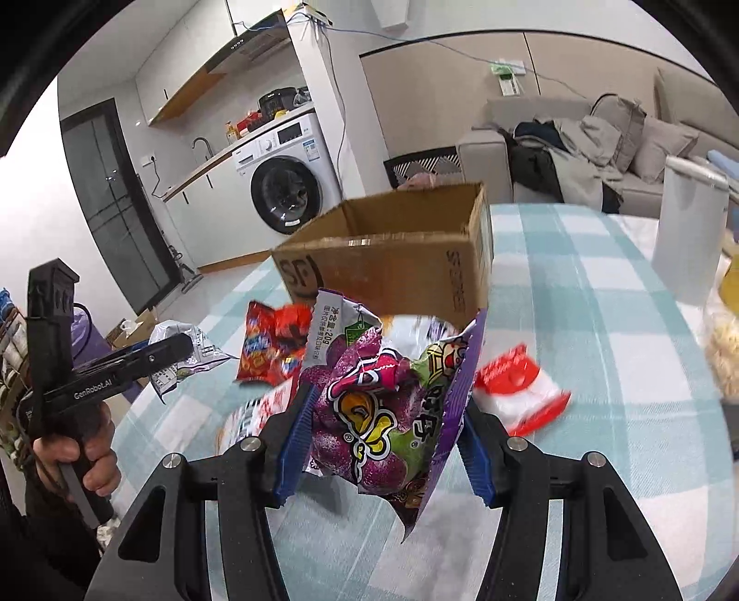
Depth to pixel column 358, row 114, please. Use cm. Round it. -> Looks like 145 cm.
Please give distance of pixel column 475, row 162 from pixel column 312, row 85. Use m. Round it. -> They're about 1.05 m apart.
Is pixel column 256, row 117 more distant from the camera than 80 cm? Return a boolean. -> True
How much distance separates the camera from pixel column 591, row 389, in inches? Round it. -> About 8 in from the camera.
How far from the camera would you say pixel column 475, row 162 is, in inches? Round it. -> Close to 43 in.
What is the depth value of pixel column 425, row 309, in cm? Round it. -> About 26 cm.
